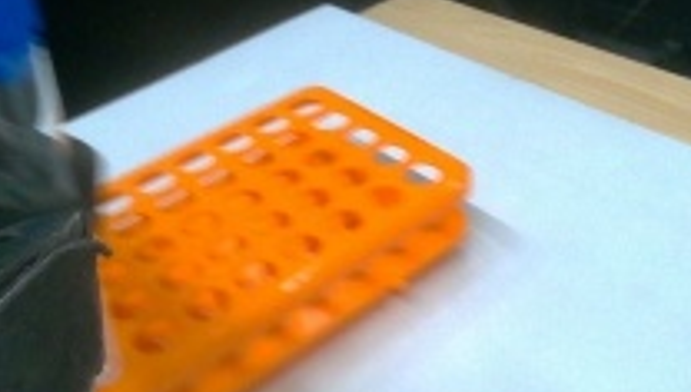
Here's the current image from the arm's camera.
The point at <131, 71> — depth, in cm? Format: JSON
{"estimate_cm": 118}
How far is the point at <147, 58> from me, looking through this camera, in cm? Format: JSON
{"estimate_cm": 120}
Out of the point at <48, 177> and the point at <204, 377>, which one is the farther away? Format: JSON
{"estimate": "point at <204, 377>"}
Farther one, the point at <450, 370> or the point at <21, 167>? Format: JSON
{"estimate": "point at <450, 370>"}
Taking depth into account, what's the distance between the point at <21, 167> and the point at <450, 370>, in cm? Format: JSON
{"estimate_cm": 19}
Camera distance of the point at <543, 54>, in cm? Format: JSON
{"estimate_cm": 54}
Give an estimate of the distance between the point at <131, 71> and the point at <204, 377>. I need it in cm. Format: JSON
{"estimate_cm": 98}
